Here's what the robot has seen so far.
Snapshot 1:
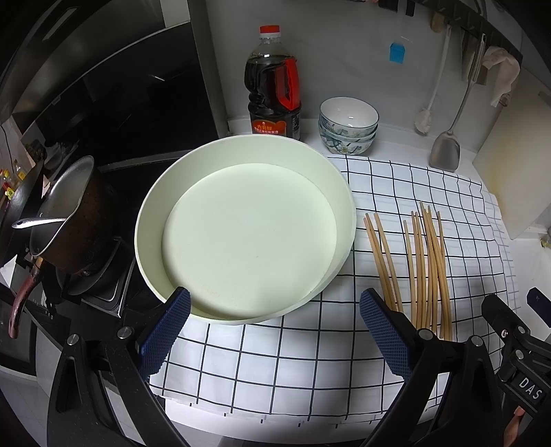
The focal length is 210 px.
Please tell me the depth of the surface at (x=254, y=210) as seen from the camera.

about 12.4 inches

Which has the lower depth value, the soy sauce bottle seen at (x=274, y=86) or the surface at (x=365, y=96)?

the soy sauce bottle seen at (x=274, y=86)

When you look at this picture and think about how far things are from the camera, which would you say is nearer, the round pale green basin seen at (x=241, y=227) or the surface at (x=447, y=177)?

the round pale green basin seen at (x=241, y=227)

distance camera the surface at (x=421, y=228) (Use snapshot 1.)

about 12.3 inches

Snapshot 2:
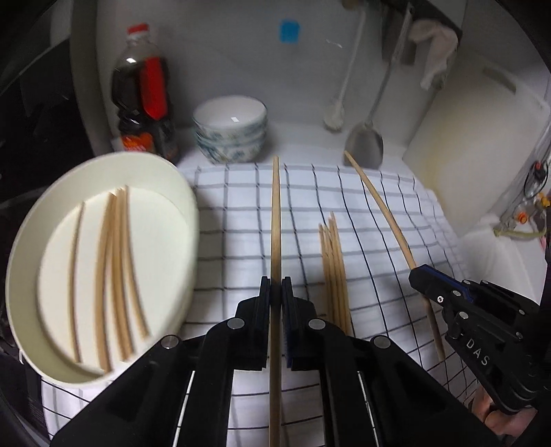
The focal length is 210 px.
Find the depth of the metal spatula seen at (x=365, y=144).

about 13.8 inches

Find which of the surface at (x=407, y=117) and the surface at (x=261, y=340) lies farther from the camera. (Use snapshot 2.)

the surface at (x=407, y=117)

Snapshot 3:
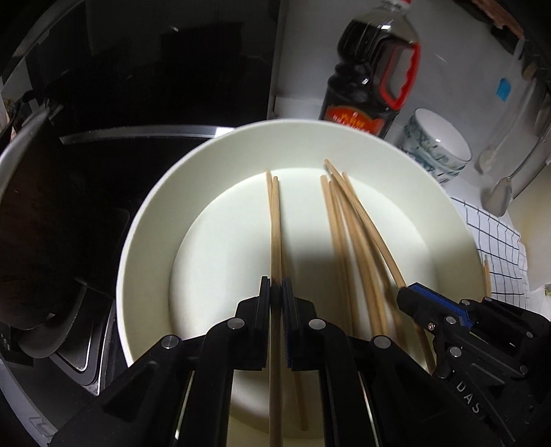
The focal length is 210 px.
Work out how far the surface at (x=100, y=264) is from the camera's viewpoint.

about 6.5 inches

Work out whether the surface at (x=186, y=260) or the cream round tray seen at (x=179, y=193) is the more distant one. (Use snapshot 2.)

the cream round tray seen at (x=179, y=193)

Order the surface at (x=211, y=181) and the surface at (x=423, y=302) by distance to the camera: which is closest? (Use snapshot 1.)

the surface at (x=423, y=302)

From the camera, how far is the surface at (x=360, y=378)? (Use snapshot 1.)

about 8.0 inches

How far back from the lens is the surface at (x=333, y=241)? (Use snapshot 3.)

about 7.3 inches

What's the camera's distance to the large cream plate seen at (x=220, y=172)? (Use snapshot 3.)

about 7.1 inches

